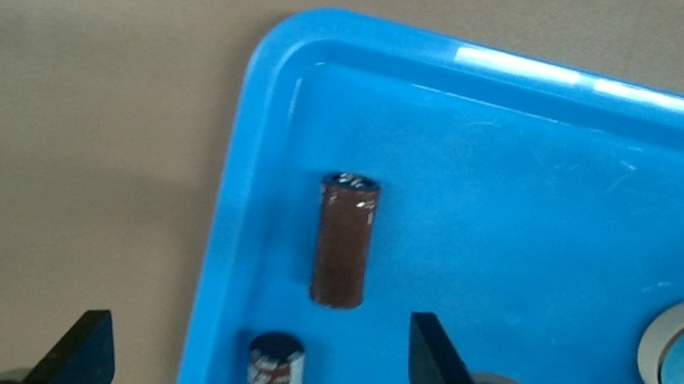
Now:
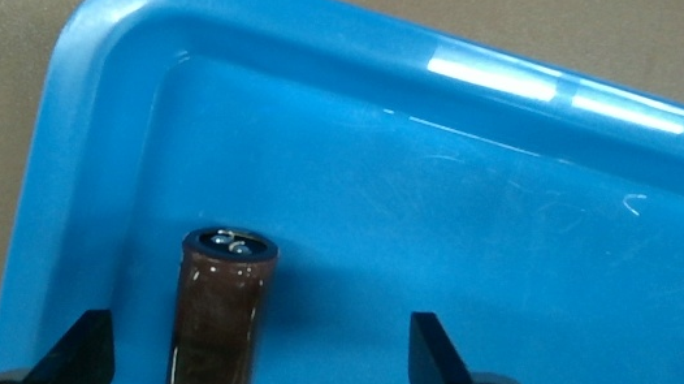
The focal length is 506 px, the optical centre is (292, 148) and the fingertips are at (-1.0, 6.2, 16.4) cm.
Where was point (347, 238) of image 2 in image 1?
[423, 178]
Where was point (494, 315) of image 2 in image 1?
[523, 227]
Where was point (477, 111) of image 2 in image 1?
[508, 92]
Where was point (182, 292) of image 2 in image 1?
[323, 211]
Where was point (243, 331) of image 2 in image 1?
[363, 234]
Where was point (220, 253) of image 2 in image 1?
[346, 186]
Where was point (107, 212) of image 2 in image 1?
[272, 164]
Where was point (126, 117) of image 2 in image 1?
[284, 104]
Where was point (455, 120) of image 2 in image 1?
[494, 98]
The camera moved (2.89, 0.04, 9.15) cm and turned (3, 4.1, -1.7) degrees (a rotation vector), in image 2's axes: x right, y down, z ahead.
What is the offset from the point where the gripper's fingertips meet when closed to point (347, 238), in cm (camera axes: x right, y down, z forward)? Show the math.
Match in image 1: (423, 178)
Lens distortion: small
Corrected for the turn = (423, 178) rotated by (-3, -4.1, 1.7) degrees = (384, 207)
Disparity in x = 384 − 347 = 37 px
Pixels from centre = 384 − 292 = 92 px
Depth = (focal length × move right − pixels from centre × move ahead) / disparity = (506 × 2.89 − 92 × 9.15) / 37 = (1462.34 − 841.8) / 37 = 620.54 / 37 = 16.8 cm
Right of the camera = (x − centre x) × depth / focal length = (347 − 292) × 16.8 / 506 = 1.8 cm
Down from the camera = (y − centre y) × depth / focal length = (238 − 148) × 16.8 / 506 = 3.0 cm
Offset = (right, down, depth) − fingertips = (1.8, 3.0, 16.8) − (-1.0, 6.2, 16.4) = (2.8, -3.2, 0.4) cm
Between the fingers? no
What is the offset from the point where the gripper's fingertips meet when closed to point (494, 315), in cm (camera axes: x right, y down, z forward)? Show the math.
Match in image 1: (523, 227)
Lens distortion: small
Corrected for the turn = (523, 227) rotated by (-3, -4.1, 1.7) degrees = (480, 258)
Disparity in y = 258 − 315 = -57 px
Pixels from centre = 258 − 148 = 110 px
Depth = (focal length × move down − pixels from centre × move ahead) / disparity = (506 × 0.04 − 110 × 9.15) / (-57) = (20.24 − 1006.5) / (-57) = -986.26 / (-57) = 17.3 cm
Right of the camera = (x − centre x) × depth / focal length = (494 − 292) × 17.3 / 506 = 6.9 cm
Down from the camera = (y − centre y) × depth / focal length = (315 − 148) × 17.3 / 506 = 5.7 cm
Offset = (right, down, depth) − fingertips = (6.9, 5.7, 17.3) − (-1.0, 6.2, 16.4) = (7.9, -0.5, 0.9) cm
Between the fingers? no
